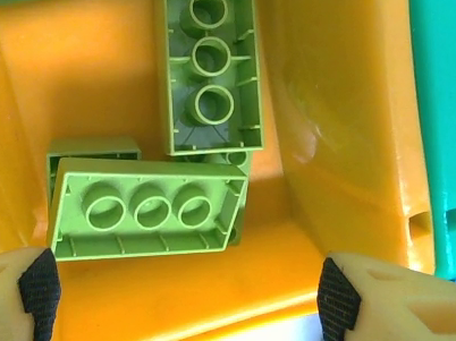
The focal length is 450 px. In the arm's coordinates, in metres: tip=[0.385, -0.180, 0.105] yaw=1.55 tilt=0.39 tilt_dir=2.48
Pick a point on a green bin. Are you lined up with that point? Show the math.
Green bin: pixel (421, 36)
Where the gripper would land: (148, 191)
Gap right in the image ≈ 0.060 m
Gap up in the image ≈ 0.049 m
Image right, in the arm's axes = (cos(yaw), sin(yaw)) = (cos(1.55), sin(1.55)) = (0.021, 1.000)
Image up, in the arm's axes = (-sin(yaw), cos(yaw)) = (-1.000, 0.021)
Move = gap right * image right + gap up * image up = 0.060 * (0.021, 1.000) + 0.049 * (-1.000, 0.021) = (-0.048, 0.061) m
Goal = tip + move = (0.385, -0.180) + (-0.048, 0.061) = (0.337, -0.119) m
Distance to move = sqrt((-0.048)^2 + 0.061^2) = 0.078 m
Lined up (within 0.02 m)? 0.078 >= 0.02, so no
